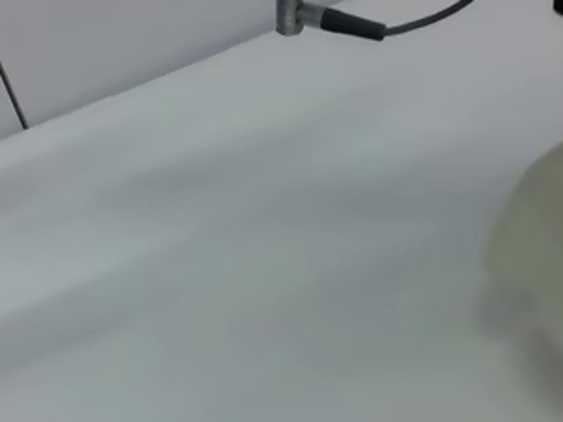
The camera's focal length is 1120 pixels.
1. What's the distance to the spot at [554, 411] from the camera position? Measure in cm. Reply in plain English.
The spot at [554, 411] has a depth from the camera of 41.7 cm.
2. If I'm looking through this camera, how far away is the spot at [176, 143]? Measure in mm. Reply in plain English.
The estimated depth of the spot at [176, 143] from the camera is 758 mm.
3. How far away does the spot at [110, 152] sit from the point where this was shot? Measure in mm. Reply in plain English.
The camera is separated from the spot at [110, 152] by 777 mm.
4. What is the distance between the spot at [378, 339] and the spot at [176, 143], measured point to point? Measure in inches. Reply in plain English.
Between the spot at [378, 339] and the spot at [176, 143], the distance is 12.2 in.
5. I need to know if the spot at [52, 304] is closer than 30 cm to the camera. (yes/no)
No.
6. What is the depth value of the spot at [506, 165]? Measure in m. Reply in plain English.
In camera coordinates, the spot at [506, 165] has a depth of 0.600 m.
